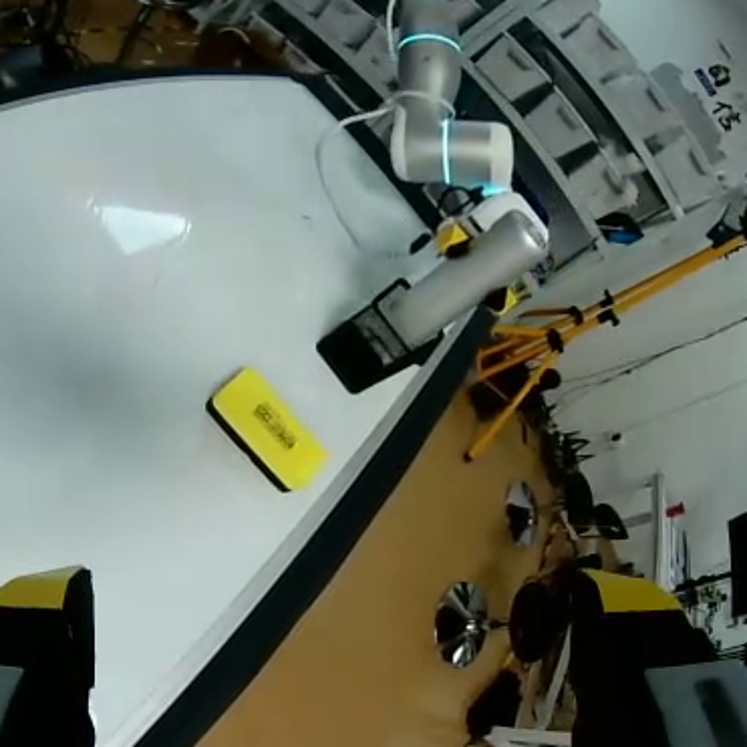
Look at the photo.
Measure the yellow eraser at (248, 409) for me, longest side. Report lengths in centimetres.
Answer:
about 11 centimetres
